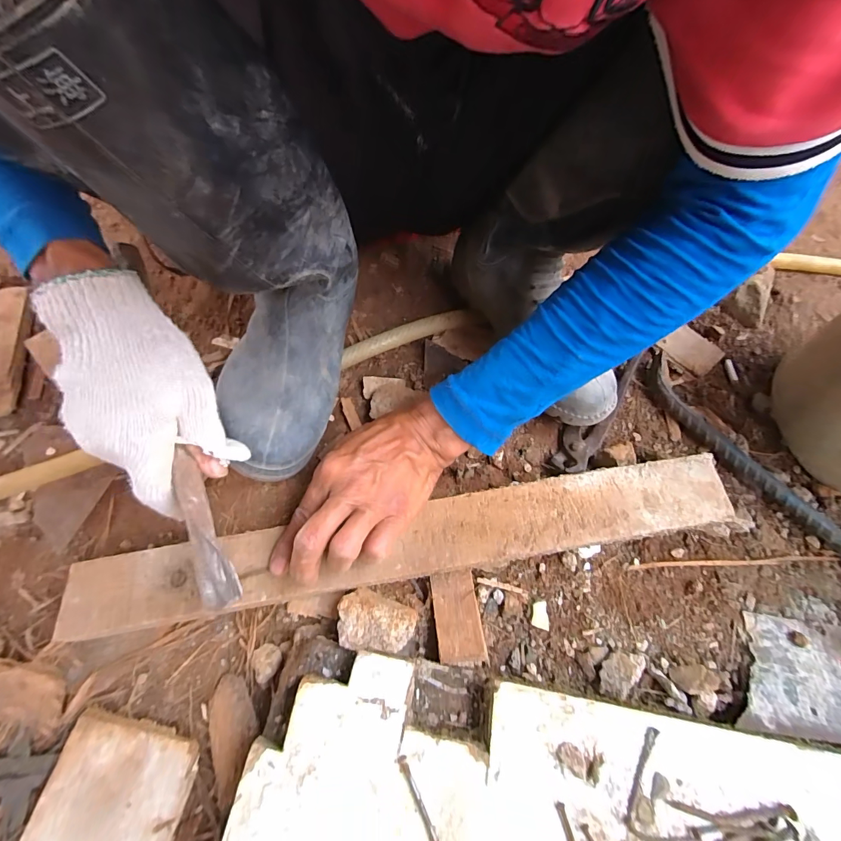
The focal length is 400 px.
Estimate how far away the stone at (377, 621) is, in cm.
30.8
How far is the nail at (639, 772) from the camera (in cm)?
24.8
